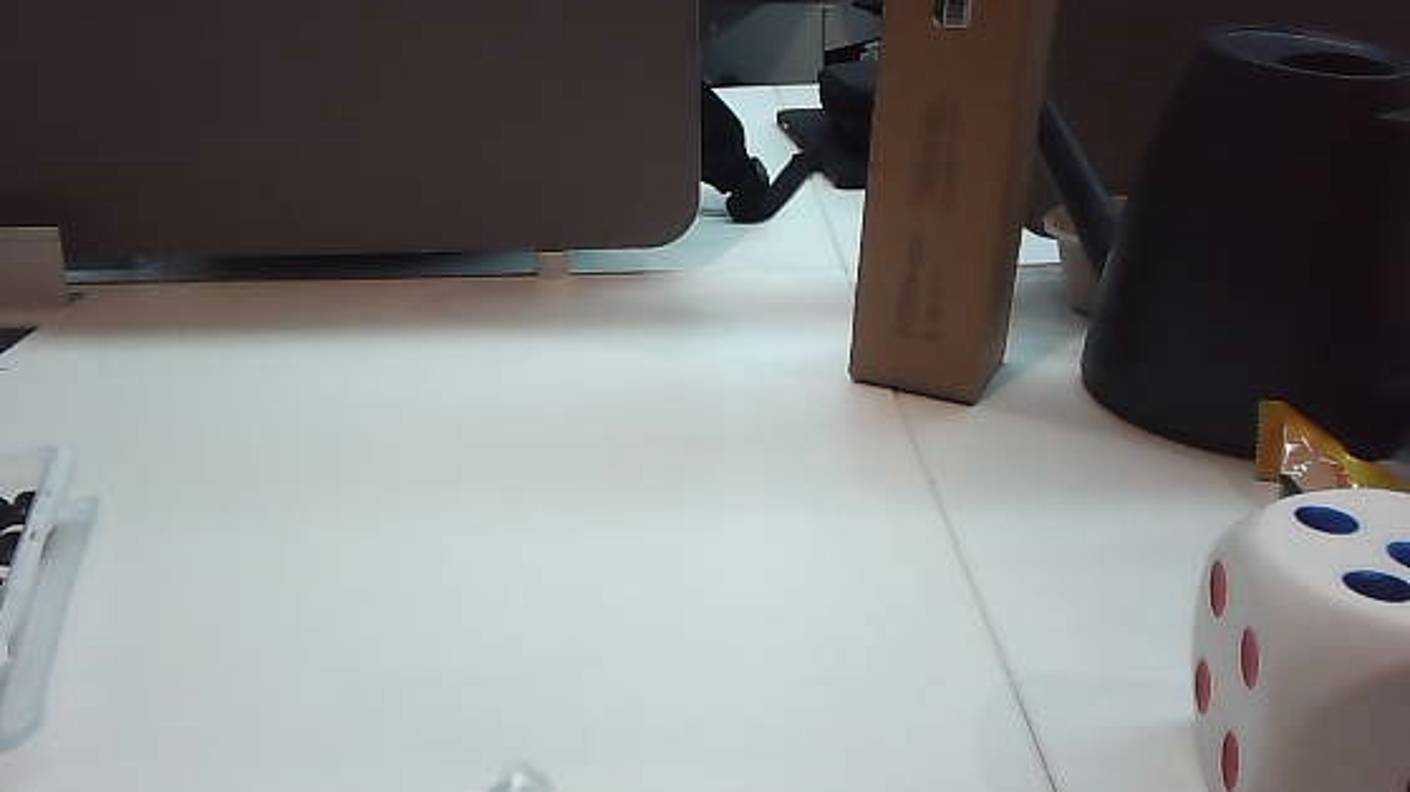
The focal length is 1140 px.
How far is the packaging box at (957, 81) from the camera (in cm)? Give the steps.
Real span: about 7.5 cm
Endpoints: (880, 72), (1043, 92)
Span in pixels = sqrt((1043 - 880)^2 + (92 - 72)^2) = 164 px
Depth = focal length * real span / span in pixels = 1140 * 7.5 / 164 = 52.1 cm
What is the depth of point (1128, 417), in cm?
55.7
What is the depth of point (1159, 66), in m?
0.693
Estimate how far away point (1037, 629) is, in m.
0.408
